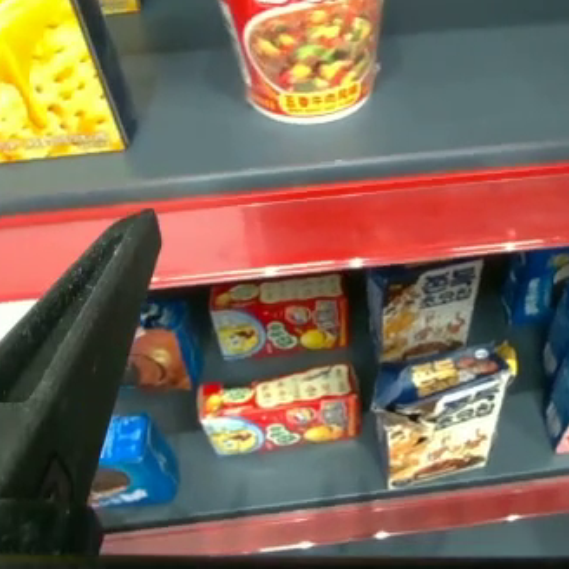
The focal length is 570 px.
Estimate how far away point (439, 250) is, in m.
0.27
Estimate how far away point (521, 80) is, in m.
0.30
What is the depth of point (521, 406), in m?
0.61
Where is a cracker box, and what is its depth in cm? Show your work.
Location: (297, 410)
Edges: (202, 423), (358, 398)
Size in the image = √((358 − 202)² + (423 − 398)²) = 158 px
Physical size ≈ 14.9 cm
Depth = focal length × physical size ÷ size in the image = 570 × 14.9 ÷ 158 = 53.8 cm
